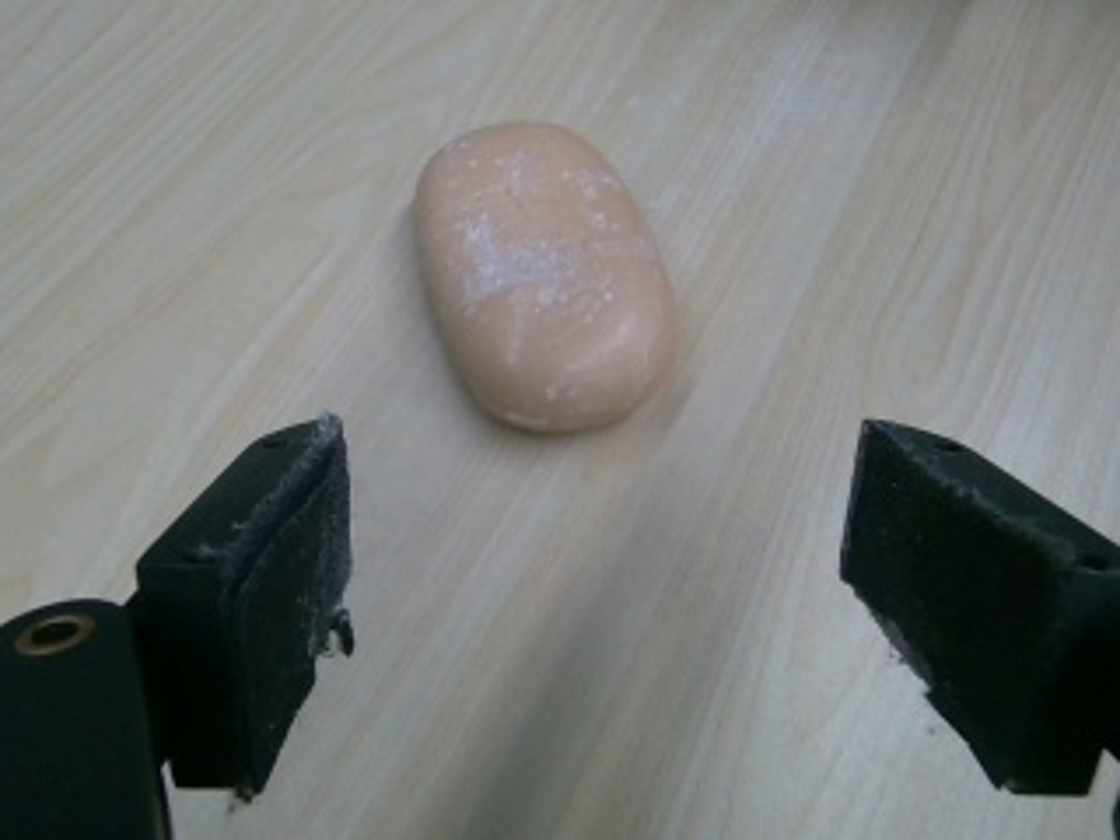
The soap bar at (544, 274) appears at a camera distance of 17.7 cm.
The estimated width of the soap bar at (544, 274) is 5.5 cm.
